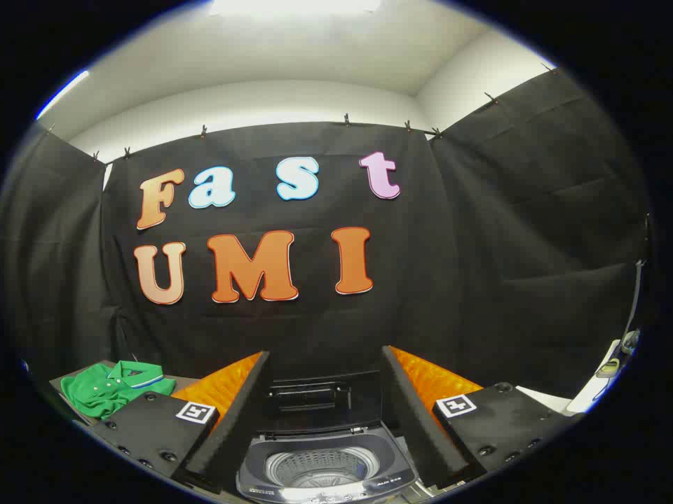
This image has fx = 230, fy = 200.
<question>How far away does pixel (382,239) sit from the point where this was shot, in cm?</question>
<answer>99.5 cm</answer>
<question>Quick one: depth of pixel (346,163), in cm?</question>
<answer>106.1 cm</answer>
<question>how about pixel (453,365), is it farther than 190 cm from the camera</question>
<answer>no</answer>
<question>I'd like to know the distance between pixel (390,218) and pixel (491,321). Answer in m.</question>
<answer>0.727 m</answer>
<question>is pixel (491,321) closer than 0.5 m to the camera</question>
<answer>no</answer>
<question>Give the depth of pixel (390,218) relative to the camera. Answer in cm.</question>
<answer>102.8 cm</answer>
